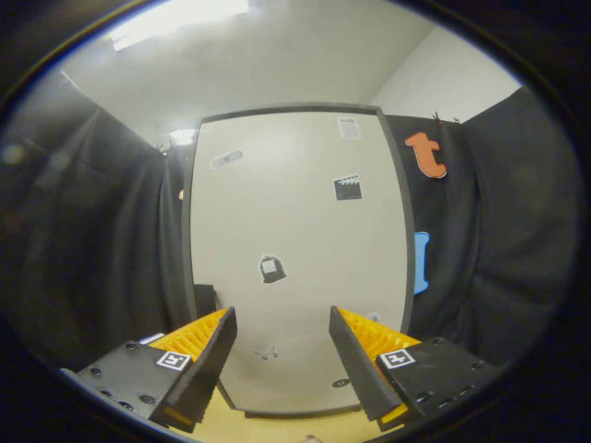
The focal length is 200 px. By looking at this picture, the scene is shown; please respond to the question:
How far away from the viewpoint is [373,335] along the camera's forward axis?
0.094 m

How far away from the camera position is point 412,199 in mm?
718

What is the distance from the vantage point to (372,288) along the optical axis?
0.894 feet

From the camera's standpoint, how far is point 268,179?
0.975 ft

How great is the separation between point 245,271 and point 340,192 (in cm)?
19.3

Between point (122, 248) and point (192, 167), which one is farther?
point (122, 248)

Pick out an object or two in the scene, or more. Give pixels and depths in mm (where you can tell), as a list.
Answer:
- pale butterfly (266, 355): 258 mm
- pale yellow wooden floor (283, 424)
- bright light strip (178, 18)
- small dark block (205, 299): 245 mm

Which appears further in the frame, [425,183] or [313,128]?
[425,183]

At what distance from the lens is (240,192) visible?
0.295 metres

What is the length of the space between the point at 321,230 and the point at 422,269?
2.155 feet

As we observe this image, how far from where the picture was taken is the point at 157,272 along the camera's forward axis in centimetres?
79.7

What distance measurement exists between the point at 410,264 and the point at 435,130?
0.891m

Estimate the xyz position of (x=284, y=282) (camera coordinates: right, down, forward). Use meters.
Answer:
(-0.015, 0.099, 0.275)

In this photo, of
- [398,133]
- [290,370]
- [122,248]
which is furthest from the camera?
[398,133]

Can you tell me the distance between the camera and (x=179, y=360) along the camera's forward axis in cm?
5.6

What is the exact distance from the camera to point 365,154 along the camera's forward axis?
0.302m

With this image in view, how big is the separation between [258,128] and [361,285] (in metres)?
0.338

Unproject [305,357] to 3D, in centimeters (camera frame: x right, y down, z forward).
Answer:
(1.8, 25.3, 25.8)
